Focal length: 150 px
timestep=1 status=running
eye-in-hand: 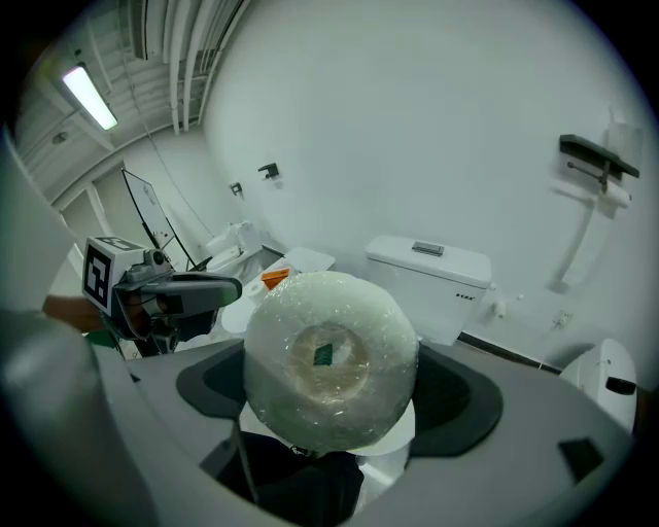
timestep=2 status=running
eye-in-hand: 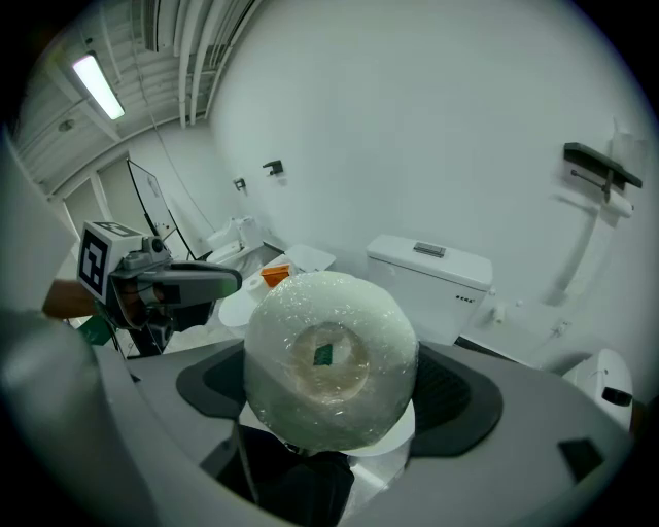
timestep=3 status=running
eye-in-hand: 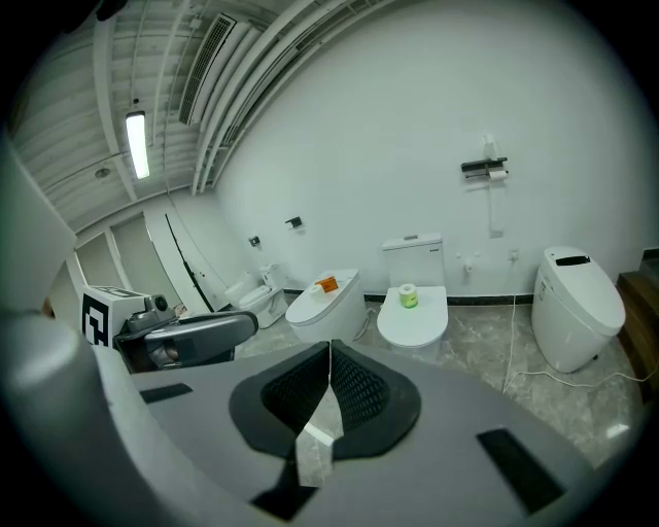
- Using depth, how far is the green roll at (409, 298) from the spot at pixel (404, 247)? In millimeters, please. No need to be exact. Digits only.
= 302
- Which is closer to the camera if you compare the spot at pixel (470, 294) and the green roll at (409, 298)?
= green roll at (409, 298)
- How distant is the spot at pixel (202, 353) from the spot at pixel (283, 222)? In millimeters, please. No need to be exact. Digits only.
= 1945
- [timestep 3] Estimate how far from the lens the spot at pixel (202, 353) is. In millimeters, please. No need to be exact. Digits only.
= 104
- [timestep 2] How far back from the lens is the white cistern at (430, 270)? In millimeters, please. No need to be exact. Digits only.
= 354
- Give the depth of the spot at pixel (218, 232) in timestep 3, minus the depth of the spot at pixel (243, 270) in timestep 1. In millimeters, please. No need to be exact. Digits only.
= 1201
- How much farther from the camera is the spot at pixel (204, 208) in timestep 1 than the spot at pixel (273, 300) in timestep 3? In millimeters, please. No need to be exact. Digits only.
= 377
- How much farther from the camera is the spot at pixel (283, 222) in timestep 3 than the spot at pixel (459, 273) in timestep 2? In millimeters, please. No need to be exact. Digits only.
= 1589
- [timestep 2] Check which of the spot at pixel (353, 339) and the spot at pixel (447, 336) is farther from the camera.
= spot at pixel (447, 336)
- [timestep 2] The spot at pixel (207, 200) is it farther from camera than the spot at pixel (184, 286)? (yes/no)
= yes
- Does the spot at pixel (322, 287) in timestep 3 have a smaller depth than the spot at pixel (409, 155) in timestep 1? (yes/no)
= no
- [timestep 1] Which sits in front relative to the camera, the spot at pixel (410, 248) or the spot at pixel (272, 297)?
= spot at pixel (272, 297)
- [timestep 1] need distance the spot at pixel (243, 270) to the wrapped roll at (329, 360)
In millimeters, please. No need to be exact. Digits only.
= 1788
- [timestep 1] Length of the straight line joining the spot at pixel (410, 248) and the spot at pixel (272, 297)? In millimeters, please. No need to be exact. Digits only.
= 434
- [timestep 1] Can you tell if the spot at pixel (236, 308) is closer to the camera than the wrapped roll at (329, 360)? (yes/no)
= no
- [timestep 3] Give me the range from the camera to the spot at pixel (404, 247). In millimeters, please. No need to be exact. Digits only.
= 871
